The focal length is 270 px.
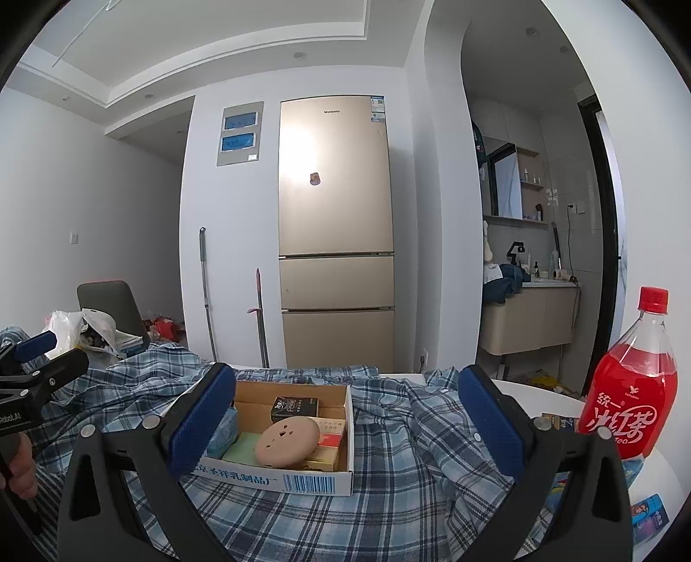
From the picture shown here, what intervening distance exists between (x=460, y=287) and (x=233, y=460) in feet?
4.194

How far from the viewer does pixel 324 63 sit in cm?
149.8

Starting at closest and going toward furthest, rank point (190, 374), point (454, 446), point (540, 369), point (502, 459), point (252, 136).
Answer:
1. point (502, 459)
2. point (454, 446)
3. point (190, 374)
4. point (252, 136)
5. point (540, 369)

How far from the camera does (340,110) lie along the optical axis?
1.095 meters

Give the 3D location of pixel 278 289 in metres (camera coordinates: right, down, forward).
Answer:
(-0.430, 0.004, 1.719)

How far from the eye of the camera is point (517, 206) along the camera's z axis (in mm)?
1631

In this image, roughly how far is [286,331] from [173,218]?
296.7 centimetres

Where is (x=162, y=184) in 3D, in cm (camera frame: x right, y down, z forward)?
(-241.2, -138.1, 272.9)

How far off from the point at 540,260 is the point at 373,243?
1.474 metres

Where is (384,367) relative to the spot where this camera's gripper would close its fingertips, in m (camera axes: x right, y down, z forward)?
(0.194, 0.348, 1.121)

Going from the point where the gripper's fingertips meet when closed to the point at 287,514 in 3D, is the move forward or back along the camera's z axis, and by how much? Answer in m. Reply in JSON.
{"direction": "forward", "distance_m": 0.049}

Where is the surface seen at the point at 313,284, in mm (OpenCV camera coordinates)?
(-138, -21, 1208)

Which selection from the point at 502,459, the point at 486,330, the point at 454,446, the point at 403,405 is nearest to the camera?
the point at 502,459

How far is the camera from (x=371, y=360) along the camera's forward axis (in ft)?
4.090

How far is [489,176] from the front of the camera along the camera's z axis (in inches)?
64.36

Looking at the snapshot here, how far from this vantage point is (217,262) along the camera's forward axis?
5.602 ft

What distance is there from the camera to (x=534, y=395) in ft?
1.152

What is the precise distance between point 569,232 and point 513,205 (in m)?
0.514

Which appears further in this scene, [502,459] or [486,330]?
[486,330]

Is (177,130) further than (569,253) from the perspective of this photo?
Yes

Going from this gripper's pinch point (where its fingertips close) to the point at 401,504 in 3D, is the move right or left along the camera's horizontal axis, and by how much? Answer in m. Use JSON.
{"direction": "right", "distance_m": 0.054}

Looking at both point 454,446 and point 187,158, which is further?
point 187,158

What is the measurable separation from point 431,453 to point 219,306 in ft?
5.915

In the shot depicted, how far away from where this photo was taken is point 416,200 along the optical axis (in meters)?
1.652

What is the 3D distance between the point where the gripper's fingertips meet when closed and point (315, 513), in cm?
18.5

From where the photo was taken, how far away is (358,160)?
1129 millimetres

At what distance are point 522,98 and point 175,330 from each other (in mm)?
4303
